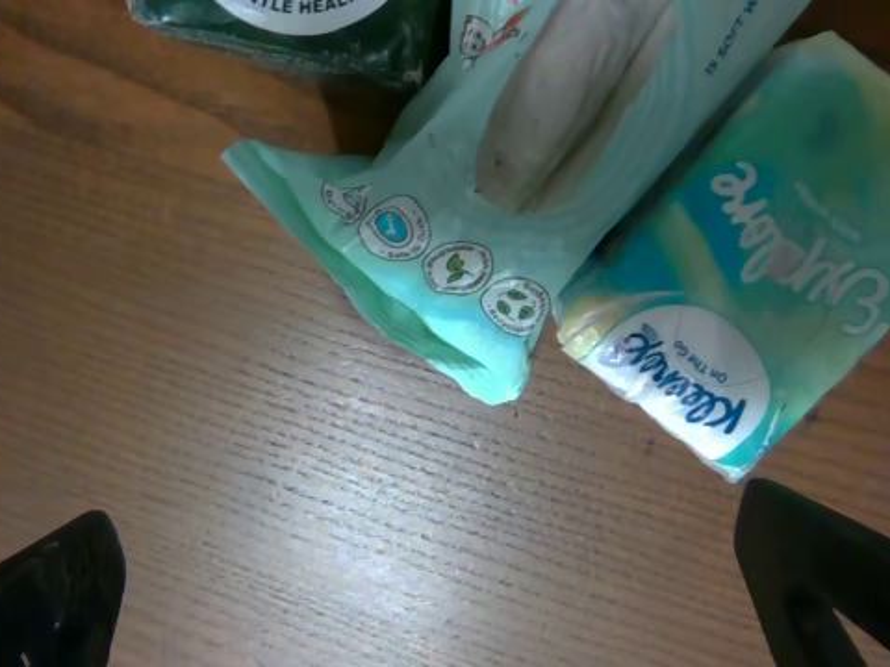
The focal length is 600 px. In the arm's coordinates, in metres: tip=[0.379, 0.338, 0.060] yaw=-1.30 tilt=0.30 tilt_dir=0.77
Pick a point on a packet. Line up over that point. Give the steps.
Packet: pixel (835, 202)
Spot straight below the gripper: (448, 422)
Error right in the image ≈ 0.072 m
Error up in the image ≈ 0.056 m
Image right, in the arm's axes = (cos(yaw), sin(yaw)) = (cos(-1.30), sin(-1.30)) = (0.267, -0.964)
Image up, in the arm's axes = (-sin(yaw), cos(yaw)) = (0.964, 0.267)
Move = error right × image right + error up × image up = 0.072 × (0.267, -0.964) + 0.056 × (0.964, 0.267) = (0.073, -0.054) m
Target = tip + move = (0.379, 0.338) + (0.073, -0.054) = (0.452, 0.284) m
Length of the move = √(0.073² + (-0.054)²) = 0.091 m
Already lined up (within 0.02 m)? 0.091 ≥ 0.02, so no
